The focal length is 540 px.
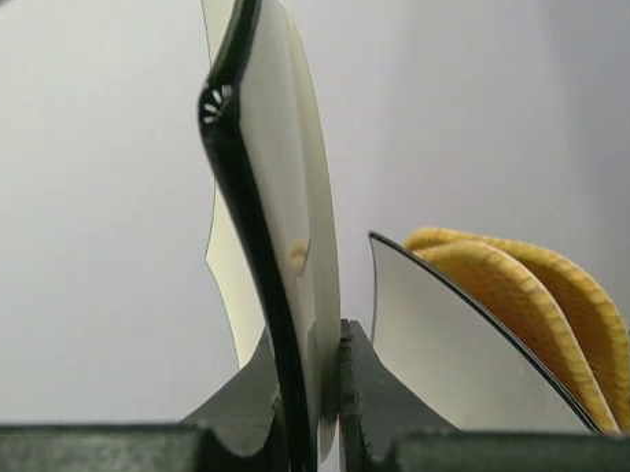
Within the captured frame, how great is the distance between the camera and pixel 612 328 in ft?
1.000

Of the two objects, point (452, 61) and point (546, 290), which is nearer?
point (546, 290)

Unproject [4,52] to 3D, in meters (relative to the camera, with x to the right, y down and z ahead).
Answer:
(-0.298, -0.175, 0.529)

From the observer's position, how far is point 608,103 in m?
0.706

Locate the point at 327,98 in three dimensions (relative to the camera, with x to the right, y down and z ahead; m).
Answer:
(0.014, -0.154, 0.609)

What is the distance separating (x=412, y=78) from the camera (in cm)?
63.6

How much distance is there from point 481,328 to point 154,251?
36.2 centimetres

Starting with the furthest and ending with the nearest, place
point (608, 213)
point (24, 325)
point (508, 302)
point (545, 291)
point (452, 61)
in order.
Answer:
point (608, 213), point (452, 61), point (24, 325), point (508, 302), point (545, 291)

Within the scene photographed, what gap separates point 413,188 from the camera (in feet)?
2.072

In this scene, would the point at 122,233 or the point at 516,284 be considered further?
the point at 122,233

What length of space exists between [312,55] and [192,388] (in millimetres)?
385

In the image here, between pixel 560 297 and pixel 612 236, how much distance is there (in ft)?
1.508

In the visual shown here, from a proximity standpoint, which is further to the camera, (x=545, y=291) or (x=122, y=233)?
(x=122, y=233)

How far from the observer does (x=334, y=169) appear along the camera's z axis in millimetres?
608

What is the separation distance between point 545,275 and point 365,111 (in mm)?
349

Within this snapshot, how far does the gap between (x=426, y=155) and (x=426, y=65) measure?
0.107m

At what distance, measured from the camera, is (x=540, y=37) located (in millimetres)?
682

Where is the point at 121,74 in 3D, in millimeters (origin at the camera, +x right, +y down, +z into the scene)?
(-195, -163, 555)

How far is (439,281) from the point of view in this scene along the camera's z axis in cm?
32.7

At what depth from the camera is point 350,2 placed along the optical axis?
2.032 ft

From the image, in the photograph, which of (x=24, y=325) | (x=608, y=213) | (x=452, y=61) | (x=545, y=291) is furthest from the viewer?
(x=608, y=213)

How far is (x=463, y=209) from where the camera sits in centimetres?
64.7

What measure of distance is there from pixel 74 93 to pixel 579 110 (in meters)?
0.604
